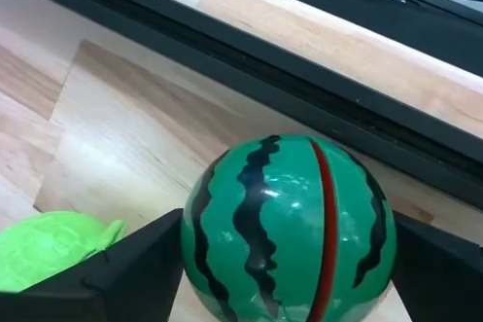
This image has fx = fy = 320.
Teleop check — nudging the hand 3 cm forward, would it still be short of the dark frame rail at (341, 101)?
Nope.
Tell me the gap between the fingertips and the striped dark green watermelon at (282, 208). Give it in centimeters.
3.5
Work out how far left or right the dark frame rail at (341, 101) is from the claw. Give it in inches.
0.7 right
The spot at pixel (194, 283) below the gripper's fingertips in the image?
Yep.
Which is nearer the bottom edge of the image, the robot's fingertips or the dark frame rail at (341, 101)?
The robot's fingertips.
